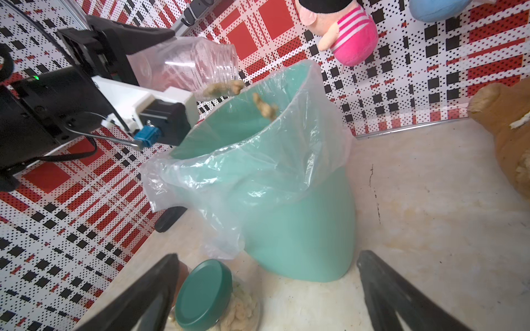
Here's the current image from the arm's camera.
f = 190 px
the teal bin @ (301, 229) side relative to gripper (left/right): right
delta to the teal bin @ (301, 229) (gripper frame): right 3.8 cm, down 6.8 cm and forward 9.4 cm
